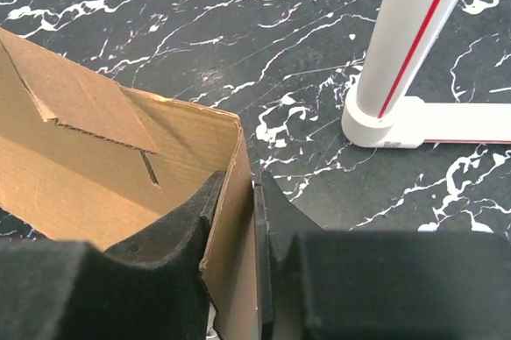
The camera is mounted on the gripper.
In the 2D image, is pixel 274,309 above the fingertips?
No
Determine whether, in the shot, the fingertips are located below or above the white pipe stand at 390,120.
Below
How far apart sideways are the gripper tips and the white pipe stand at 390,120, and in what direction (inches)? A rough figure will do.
3 in right
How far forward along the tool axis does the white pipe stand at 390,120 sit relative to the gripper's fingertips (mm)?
Roughly 61 mm
